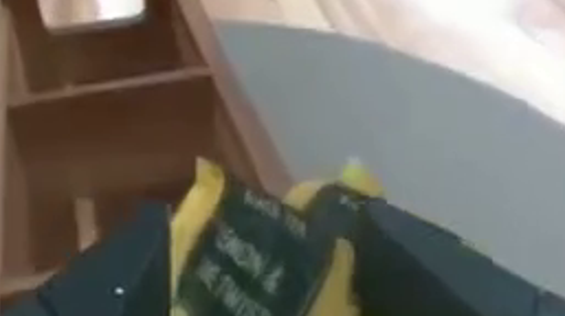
Question: I need to know which of the spot at pixel (388, 244) and the spot at pixel (504, 187) is farther from the camera.
Answer: The spot at pixel (504, 187).

Question: Tell me which of the spot at pixel (302, 117) and the spot at pixel (484, 279) sits nearer to the lens.
Answer: The spot at pixel (484, 279).

Question: The spot at pixel (78, 73) and the spot at pixel (97, 137): which of them is farther from the lens?
Answer: The spot at pixel (78, 73).

Question: Give the depth of the spot at pixel (541, 95) relative to the camera.
Answer: 297 mm.

